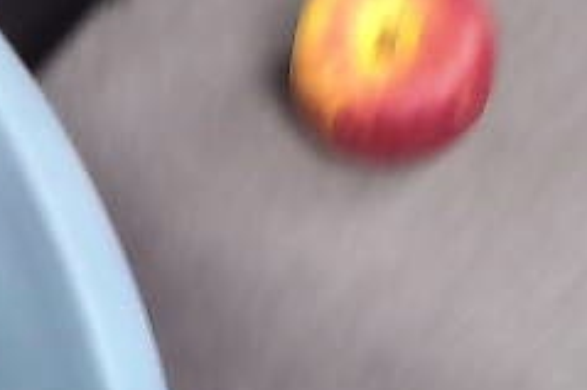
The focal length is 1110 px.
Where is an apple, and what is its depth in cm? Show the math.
Location: (391, 57)
Edges: (296, 40), (492, 61)
Span in pixels = √((492 − 296)² + (61 − 40)²) = 197 px
Physical span ≈ 7.1 cm
Depth = focal length × physical span ÷ span in pixels = 1110 × 7.1 ÷ 197 = 40.0 cm
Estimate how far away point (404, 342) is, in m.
0.406
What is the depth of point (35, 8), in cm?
44.6
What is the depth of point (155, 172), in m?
0.442
